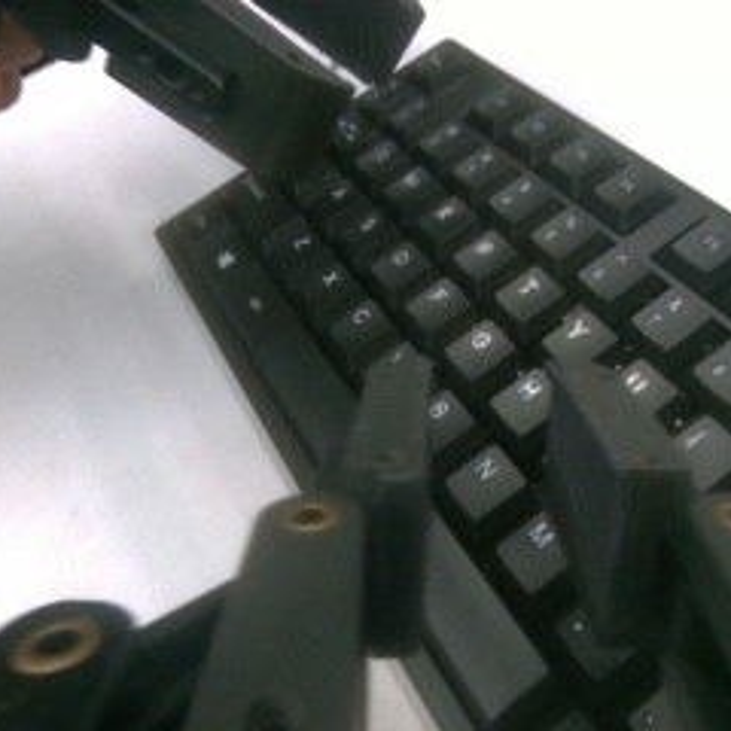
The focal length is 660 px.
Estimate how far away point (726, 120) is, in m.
0.214
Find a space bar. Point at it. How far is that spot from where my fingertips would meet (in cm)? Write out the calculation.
Where the fingertips would meet: pixel (484, 404), depth ≈ 11.2 cm
Space bar: pixel (482, 653), depth ≈ 12.6 cm
Ahead = object depth - fingertip depth = 12.6 - 11.2 = 1.4 cm
Right of the fingertips ≈ 0.1 cm
Down from the fingertips ≈ 4.8 cm
Total distance = √(ahead² + right² + down²) = √(1.4² + 0.1² + 4.8²) = 5.0 cm
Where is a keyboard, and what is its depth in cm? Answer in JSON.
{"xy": [488, 245], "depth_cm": 17.8}
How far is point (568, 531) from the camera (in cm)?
9.4
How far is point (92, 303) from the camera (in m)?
0.235
